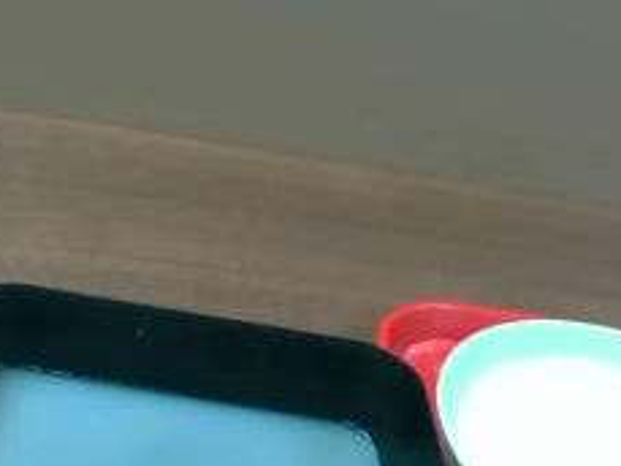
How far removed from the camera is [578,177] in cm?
66.0

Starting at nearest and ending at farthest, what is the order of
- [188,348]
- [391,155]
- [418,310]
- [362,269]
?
[188,348] < [418,310] < [362,269] < [391,155]

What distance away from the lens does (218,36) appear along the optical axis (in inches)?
23.24

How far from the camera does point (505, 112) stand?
0.632m

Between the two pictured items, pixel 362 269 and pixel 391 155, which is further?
pixel 391 155

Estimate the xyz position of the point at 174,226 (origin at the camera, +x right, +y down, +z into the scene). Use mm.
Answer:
(-79, -4, 506)

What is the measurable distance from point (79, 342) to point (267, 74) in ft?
0.982

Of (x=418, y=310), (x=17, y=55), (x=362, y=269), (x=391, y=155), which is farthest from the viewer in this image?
(x=391, y=155)

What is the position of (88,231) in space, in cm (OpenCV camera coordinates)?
(-12.4, -0.1, 47.8)

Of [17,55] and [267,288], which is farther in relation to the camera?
[17,55]

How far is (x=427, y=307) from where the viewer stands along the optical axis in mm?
460

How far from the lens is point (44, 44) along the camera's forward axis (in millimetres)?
583

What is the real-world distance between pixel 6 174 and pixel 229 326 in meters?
0.227

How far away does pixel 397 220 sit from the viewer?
0.572m

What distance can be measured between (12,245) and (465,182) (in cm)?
33.6

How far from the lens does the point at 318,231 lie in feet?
1.766

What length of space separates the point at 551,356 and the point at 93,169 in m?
0.287

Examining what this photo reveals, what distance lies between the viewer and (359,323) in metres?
0.461

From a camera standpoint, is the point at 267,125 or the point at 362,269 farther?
the point at 267,125

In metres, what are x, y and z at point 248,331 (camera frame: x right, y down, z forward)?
(-0.026, 0.040, 0.361)

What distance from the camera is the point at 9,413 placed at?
33.6 centimetres

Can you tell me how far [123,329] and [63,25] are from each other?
0.981 ft

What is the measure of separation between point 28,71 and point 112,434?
337 millimetres
